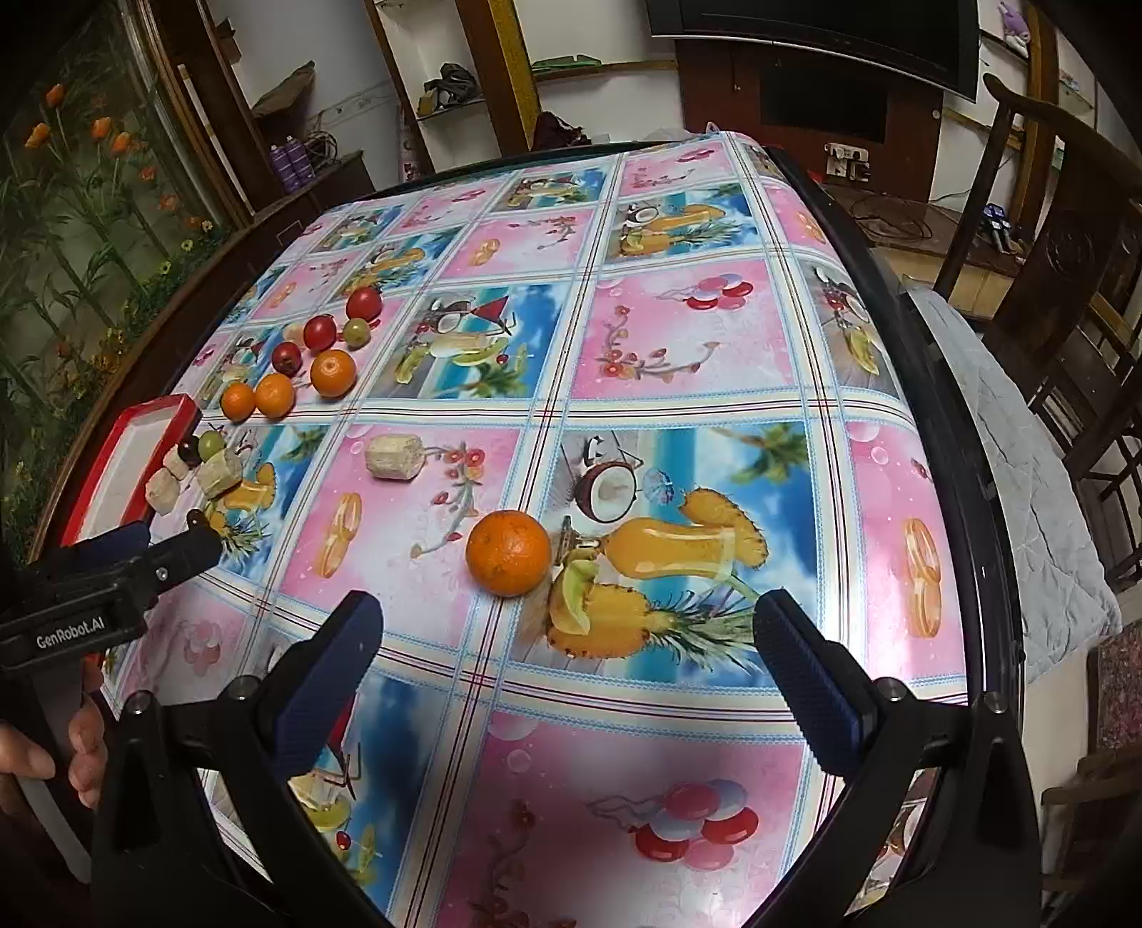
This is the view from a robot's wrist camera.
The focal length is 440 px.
Of the two, the lone orange @ <509, 554> and the glossy fruit-print cloth @ <679, 343>, which one is farther back? Tell me briefly. Answer: The glossy fruit-print cloth lies farther out.
The lone orange @ <509, 554> less wide than 3 inches? Answer yes or no. Answer: yes
